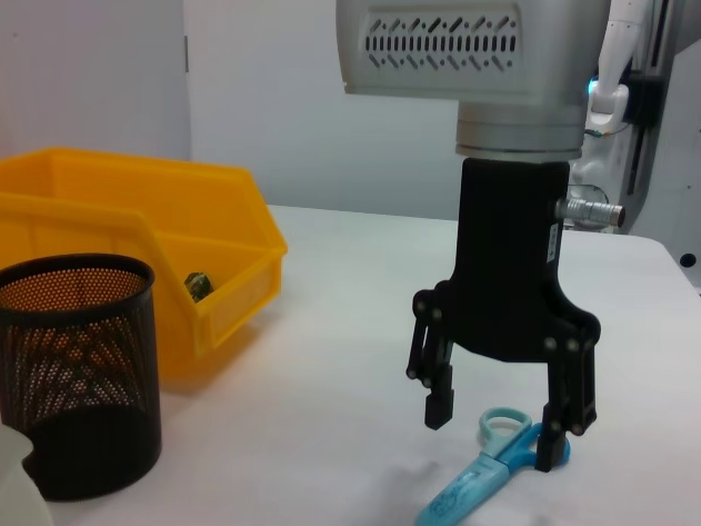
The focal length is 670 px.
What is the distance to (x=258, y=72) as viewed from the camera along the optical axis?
86.7 centimetres

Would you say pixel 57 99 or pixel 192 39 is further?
pixel 192 39

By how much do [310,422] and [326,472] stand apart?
0.160ft

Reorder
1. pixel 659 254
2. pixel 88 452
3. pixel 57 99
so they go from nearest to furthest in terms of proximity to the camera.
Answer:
pixel 88 452 → pixel 57 99 → pixel 659 254

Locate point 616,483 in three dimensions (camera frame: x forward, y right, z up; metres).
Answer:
(0.371, 0.144, -0.119)

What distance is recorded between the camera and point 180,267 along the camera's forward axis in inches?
21.72

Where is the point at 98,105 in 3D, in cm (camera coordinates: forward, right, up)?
(68.2, -25.3, 15.8)

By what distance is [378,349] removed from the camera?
1.661ft

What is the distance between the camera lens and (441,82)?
0.256 m

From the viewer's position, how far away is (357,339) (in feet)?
1.710

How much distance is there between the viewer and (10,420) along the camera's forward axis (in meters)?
0.330

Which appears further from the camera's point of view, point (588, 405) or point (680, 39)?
point (680, 39)

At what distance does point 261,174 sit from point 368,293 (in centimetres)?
36.8

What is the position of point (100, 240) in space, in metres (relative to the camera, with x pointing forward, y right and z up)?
(0.418, -0.154, 0.014)

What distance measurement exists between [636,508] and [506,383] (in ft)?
0.421

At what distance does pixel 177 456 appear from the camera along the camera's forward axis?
0.378 meters

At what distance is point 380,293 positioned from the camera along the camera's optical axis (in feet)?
1.995

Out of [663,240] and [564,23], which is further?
[663,240]

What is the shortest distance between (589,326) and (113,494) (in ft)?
0.811

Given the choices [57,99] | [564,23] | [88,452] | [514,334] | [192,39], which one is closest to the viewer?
[564,23]

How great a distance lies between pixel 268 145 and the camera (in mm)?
901

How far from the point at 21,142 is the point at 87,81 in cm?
11.5

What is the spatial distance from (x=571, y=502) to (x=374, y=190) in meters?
0.612
